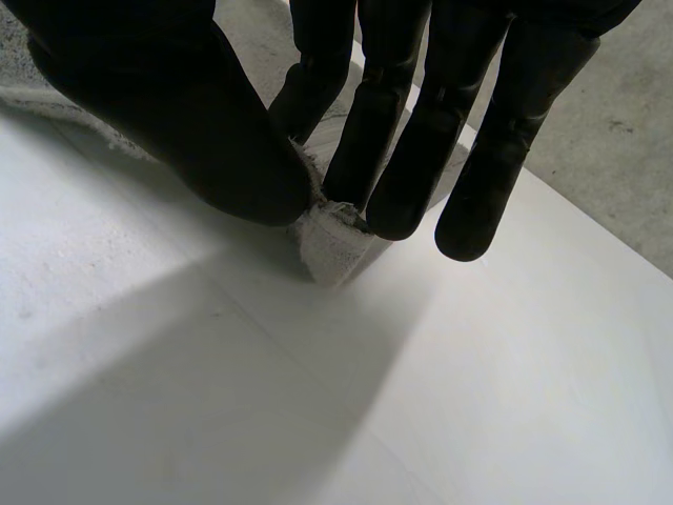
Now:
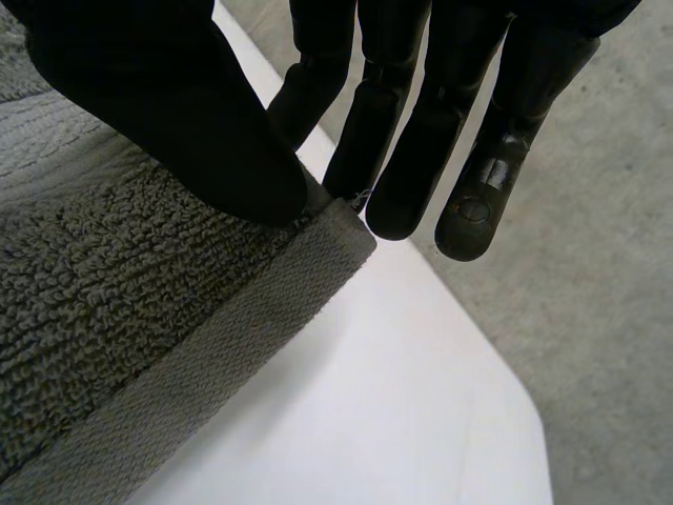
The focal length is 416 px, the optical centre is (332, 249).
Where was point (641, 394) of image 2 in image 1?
out of view
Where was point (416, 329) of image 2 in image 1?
[565, 242]
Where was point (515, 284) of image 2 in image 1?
[651, 188]
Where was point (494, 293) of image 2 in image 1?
[629, 201]
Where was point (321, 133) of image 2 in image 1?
hidden
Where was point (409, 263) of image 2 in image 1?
[538, 191]
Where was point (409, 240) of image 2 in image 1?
[530, 172]
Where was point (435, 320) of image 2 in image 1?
[578, 234]
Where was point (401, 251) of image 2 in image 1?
[528, 182]
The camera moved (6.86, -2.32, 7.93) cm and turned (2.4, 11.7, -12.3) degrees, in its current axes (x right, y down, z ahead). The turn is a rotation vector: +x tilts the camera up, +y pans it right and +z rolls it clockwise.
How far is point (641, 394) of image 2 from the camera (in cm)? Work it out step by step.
Same point in image 1: out of view, so can't triangulate
Depth by eye ≈ 49.6 cm
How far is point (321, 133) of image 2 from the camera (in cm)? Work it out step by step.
Same point in image 1: hidden, so can't triangulate
Depth by eye ≈ 56.4 cm
